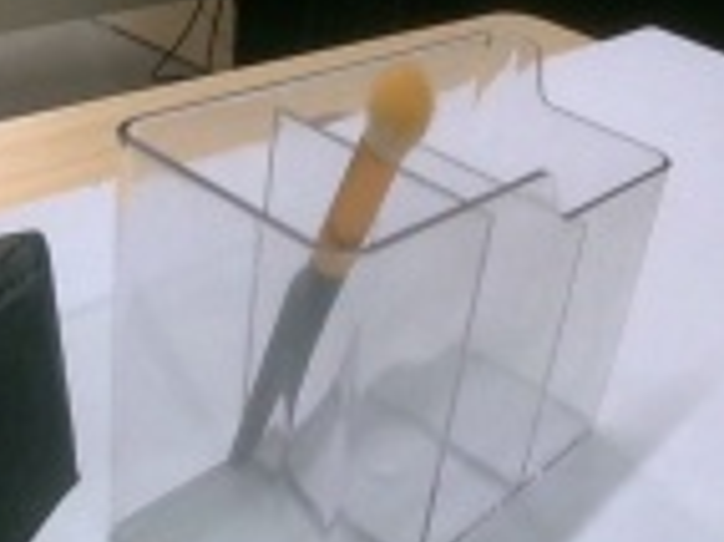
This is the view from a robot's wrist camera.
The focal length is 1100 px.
Find the real distance, not the image one, between the spot at pixel 220,407 and the spot at pixel 650,458.
0.143 m.

So which is further, the spot at pixel 493,362 or the orange-tipped brush?
The spot at pixel 493,362.

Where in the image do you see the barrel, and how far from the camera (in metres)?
No barrel in view, so I can't say.

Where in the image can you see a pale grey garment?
I don't see the pale grey garment anywhere in the frame.

Need depth of the spot at pixel 508,129 from the camera.
0.295 m.

